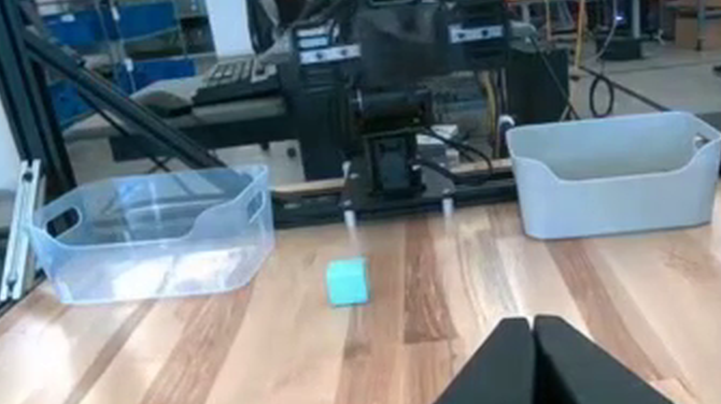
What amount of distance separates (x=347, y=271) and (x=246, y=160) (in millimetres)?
691

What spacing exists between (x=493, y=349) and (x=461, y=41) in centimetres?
54.0

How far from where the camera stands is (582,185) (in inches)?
24.14

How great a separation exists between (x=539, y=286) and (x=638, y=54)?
5200mm

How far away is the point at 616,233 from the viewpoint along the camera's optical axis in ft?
2.067

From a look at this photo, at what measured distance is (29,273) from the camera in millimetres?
734

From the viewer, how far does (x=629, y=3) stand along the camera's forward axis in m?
5.092

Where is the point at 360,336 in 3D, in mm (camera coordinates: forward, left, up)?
(528, -2, -102)

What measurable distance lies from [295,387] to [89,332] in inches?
8.92

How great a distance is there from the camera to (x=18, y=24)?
0.738 meters

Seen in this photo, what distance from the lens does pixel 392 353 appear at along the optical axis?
49.6cm

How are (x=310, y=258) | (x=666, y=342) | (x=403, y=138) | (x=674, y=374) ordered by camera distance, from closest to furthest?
(x=674, y=374)
(x=666, y=342)
(x=310, y=258)
(x=403, y=138)

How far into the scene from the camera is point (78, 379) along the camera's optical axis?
1.758ft

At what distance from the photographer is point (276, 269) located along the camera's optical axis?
0.678 m

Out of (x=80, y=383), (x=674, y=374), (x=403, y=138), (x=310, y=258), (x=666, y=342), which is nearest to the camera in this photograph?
(x=674, y=374)

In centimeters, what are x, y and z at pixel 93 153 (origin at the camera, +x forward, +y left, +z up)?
(90.1, 31.7, 5.7)

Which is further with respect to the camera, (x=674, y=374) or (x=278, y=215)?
(x=278, y=215)

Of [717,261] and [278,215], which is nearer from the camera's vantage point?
[717,261]

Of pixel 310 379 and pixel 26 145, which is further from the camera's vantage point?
pixel 26 145

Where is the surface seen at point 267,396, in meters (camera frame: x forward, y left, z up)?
(0.469, 0.059, -0.129)

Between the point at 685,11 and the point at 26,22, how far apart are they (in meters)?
5.249

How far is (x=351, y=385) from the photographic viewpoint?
465 mm

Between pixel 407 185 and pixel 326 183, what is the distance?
18.6 centimetres
